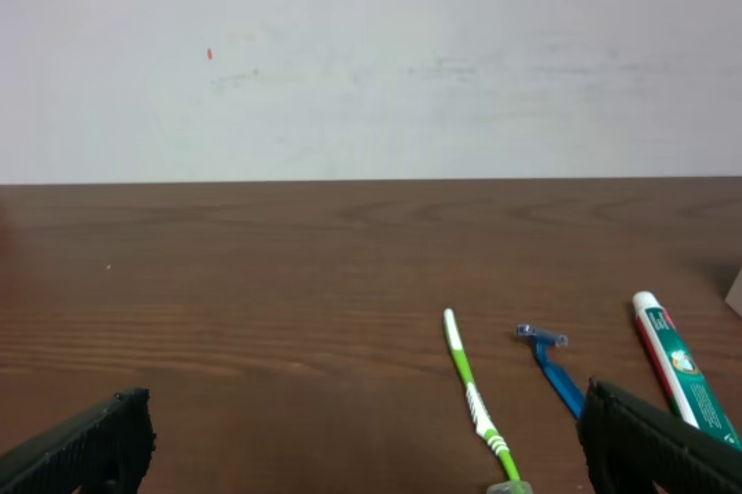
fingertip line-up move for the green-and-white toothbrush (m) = right 0.079 and down 0.144
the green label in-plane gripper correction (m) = right 0.213 and down 0.136
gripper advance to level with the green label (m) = 0.121
